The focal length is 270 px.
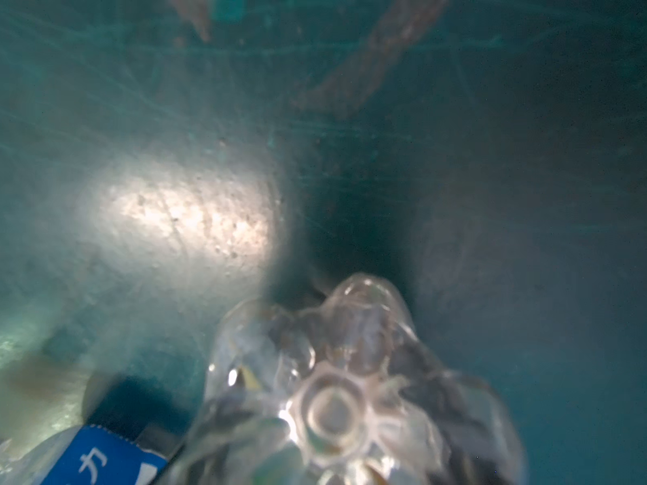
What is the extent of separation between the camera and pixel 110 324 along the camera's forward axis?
10.0 cm

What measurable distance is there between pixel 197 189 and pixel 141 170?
15 millimetres

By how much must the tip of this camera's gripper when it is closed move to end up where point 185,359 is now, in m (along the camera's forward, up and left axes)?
(0.011, 0.004, 0.058)

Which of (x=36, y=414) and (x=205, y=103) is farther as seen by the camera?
(x=36, y=414)

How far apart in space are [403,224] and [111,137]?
0.262ft

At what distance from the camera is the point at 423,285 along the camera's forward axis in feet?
0.28

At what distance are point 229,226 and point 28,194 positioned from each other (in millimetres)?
59

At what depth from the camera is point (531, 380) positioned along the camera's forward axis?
0.10 meters

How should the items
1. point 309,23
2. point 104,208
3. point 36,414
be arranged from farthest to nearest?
point 36,414 → point 104,208 → point 309,23

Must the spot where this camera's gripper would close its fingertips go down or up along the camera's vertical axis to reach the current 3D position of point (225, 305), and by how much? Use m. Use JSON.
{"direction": "up", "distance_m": 0.027}

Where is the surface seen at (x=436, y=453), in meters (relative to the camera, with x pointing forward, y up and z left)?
(0.069, -0.048, -0.028)

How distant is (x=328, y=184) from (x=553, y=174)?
5.6 centimetres

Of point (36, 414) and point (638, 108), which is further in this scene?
point (36, 414)

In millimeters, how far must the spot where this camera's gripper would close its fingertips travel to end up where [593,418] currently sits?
106

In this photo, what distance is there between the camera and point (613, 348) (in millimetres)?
94

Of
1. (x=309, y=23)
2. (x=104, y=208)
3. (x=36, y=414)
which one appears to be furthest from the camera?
(x=36, y=414)

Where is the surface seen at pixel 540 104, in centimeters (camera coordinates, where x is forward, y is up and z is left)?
(6.0, 2.9, -4.9)

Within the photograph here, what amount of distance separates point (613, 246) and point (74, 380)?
19.8 cm

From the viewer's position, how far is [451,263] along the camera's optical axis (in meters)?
0.08

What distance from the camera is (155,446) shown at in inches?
5.50

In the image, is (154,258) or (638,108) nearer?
(638,108)

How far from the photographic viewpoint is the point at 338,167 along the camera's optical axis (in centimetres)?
6.9

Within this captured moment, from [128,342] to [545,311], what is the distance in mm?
146

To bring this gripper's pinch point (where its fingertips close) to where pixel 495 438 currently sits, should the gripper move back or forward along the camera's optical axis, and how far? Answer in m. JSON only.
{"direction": "forward", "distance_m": 0.018}

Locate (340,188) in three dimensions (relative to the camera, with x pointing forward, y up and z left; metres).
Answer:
(0.072, 0.013, -0.005)

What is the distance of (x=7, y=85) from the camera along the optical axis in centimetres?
6.3

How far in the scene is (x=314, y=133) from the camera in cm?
6.5
